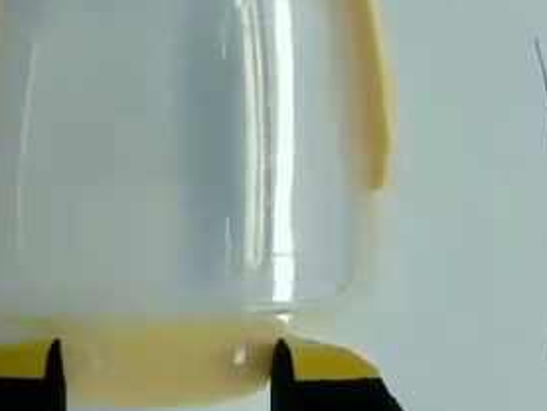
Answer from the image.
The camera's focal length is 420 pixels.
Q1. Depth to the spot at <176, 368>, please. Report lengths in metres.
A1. ~0.121 metres

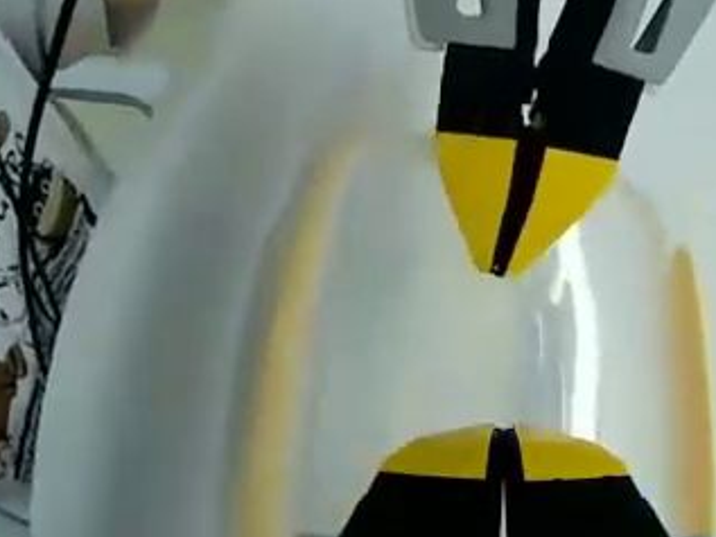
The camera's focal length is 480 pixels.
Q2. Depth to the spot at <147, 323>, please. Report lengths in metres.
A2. ~0.220 metres

